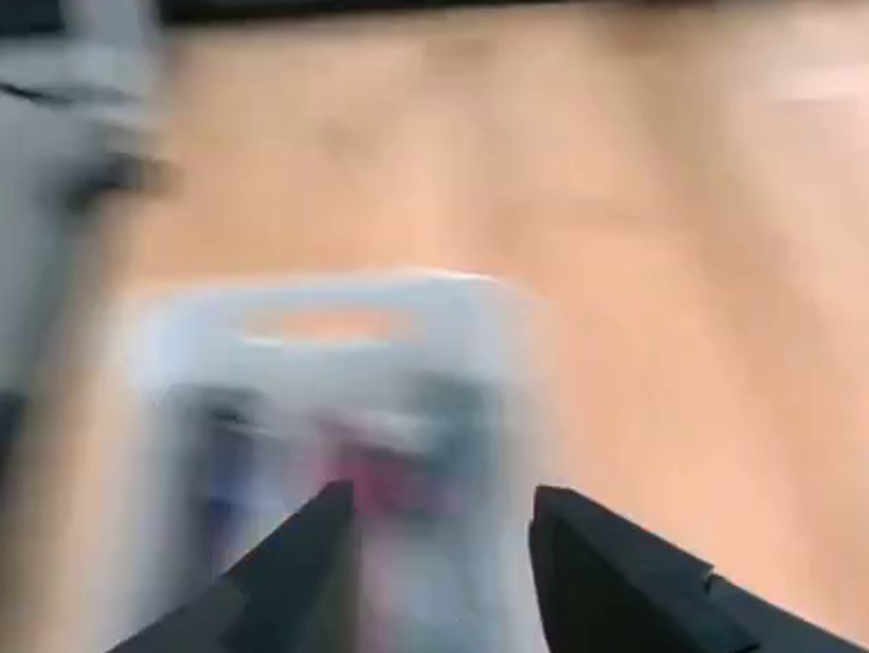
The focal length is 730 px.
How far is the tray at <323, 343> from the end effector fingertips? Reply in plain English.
I'd put it at 19.2 cm.
